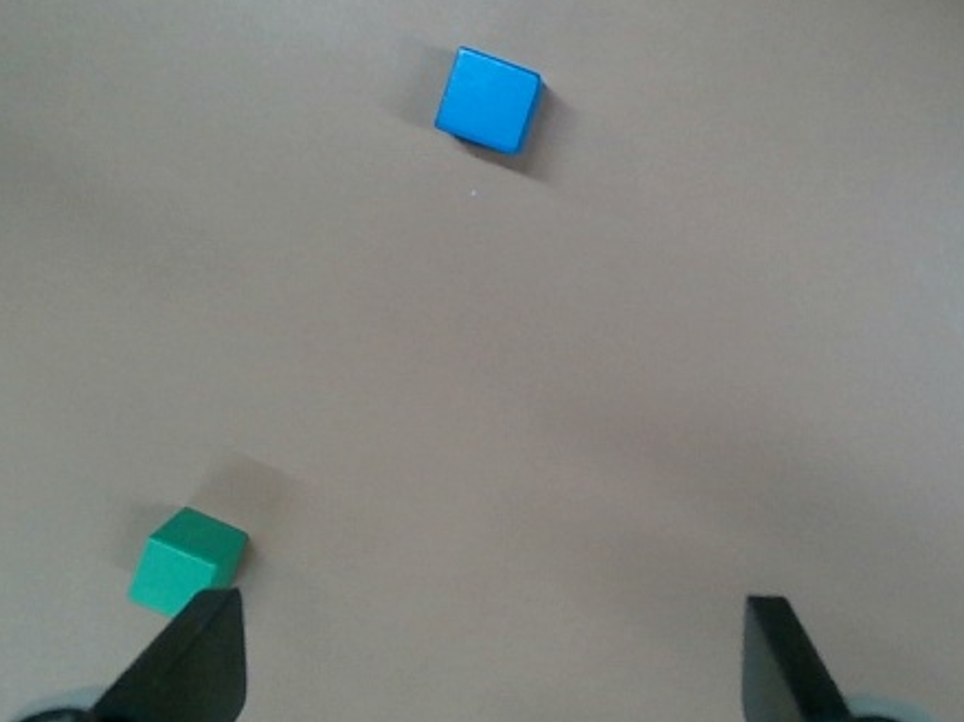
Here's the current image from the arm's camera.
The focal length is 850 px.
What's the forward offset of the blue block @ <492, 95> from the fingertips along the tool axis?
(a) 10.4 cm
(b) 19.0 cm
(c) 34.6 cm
(c)
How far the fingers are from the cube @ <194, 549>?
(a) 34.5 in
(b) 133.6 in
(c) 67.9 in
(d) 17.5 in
(d)
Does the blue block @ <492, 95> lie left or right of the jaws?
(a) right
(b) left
(b)
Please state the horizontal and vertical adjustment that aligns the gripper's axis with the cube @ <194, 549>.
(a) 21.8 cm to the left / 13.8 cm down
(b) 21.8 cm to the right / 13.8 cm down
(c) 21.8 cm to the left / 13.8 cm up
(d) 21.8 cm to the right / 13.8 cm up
(a)
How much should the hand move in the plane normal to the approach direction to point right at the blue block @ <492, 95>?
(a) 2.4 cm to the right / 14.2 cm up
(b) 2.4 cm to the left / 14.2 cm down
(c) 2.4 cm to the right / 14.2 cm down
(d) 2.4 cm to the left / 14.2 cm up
(d)
